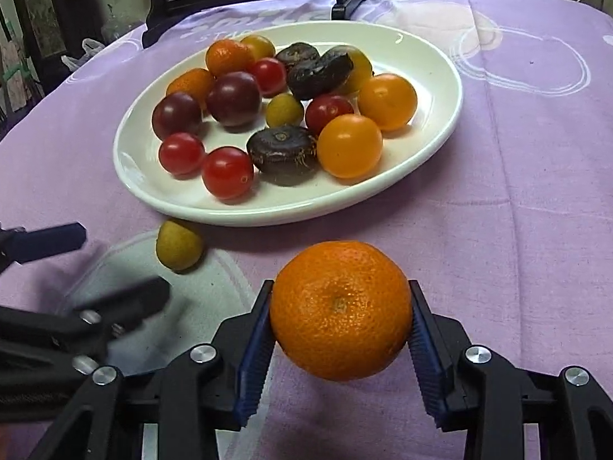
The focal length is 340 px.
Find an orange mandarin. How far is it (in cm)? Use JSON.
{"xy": [340, 311], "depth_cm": 9.3}
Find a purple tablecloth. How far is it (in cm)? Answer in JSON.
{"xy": [590, 212], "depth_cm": 16.6}
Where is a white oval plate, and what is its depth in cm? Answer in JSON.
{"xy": [429, 152], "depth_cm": 16.7}
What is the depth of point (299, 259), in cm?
10.7
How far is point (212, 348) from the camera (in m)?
0.077
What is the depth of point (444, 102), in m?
0.216
